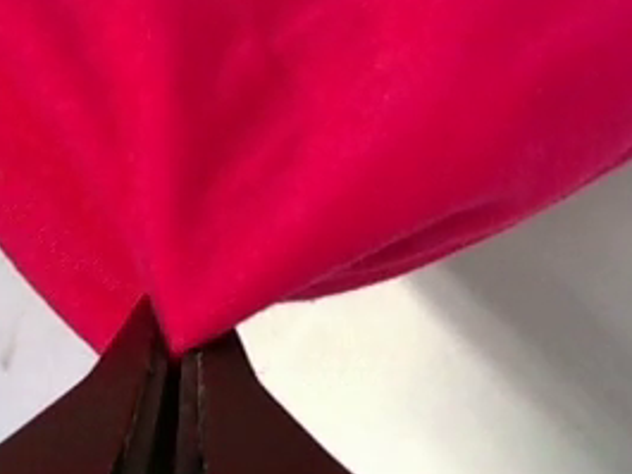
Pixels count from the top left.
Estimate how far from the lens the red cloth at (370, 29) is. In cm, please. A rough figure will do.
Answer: 17
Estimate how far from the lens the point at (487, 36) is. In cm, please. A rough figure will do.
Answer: 16
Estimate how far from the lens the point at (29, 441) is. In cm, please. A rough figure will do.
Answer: 8
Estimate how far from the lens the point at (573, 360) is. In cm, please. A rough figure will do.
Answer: 30
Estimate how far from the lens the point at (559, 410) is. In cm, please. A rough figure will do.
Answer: 30
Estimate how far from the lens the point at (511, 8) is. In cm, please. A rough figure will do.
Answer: 17
